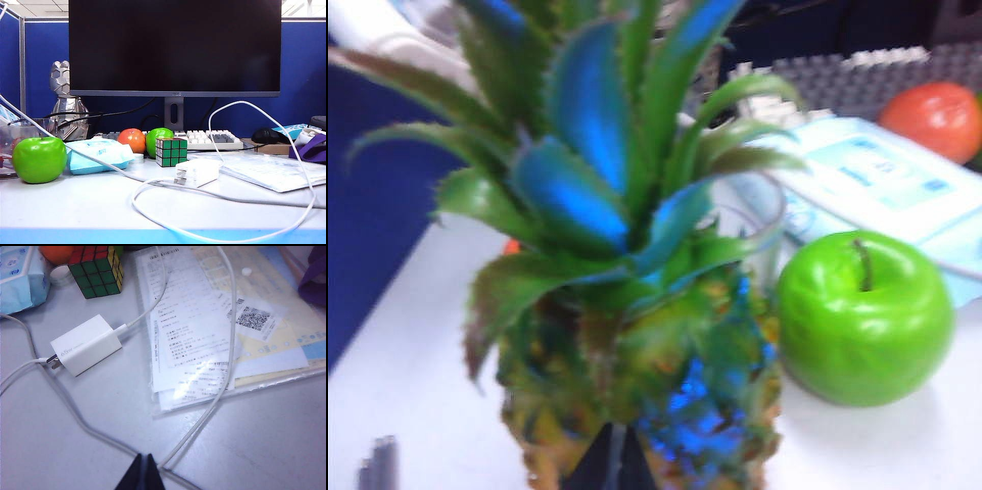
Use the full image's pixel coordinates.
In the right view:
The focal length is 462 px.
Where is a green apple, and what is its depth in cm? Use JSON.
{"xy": [863, 316], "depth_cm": 19.8}
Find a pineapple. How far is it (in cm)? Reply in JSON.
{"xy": [635, 336], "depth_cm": 12.0}
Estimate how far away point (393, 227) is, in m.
0.34
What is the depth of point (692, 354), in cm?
12.0
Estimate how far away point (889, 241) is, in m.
0.22
